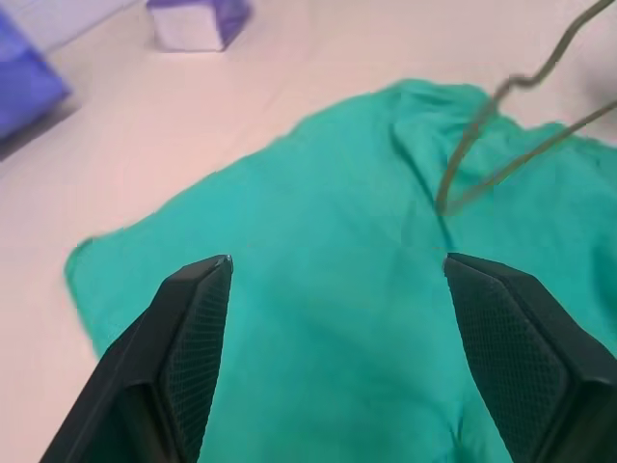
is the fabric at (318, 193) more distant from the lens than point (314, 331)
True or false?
true
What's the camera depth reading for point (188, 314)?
7.0 cm
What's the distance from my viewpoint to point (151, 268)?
25.1 cm
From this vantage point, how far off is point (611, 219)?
20.9 cm
